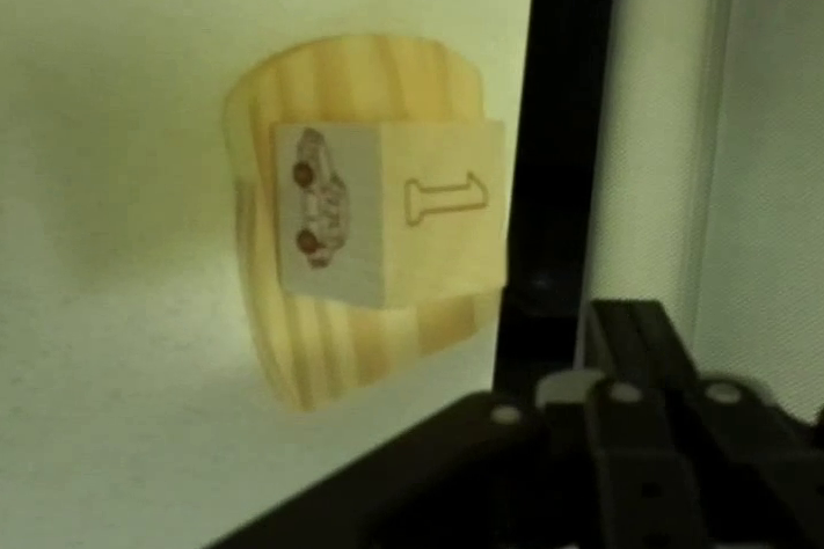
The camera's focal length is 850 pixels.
The estimated distance from the pale cubic wooden block seen at (389, 217) to the rounded yellowish wooden slab seen at (358, 79) is 0.044 meters.
Side to side, the width of the pale cubic wooden block seen at (389, 217) is about 0.042 meters.
Along the camera's viewing axis, the rounded yellowish wooden slab seen at (358, 79) is 0.169 meters out.
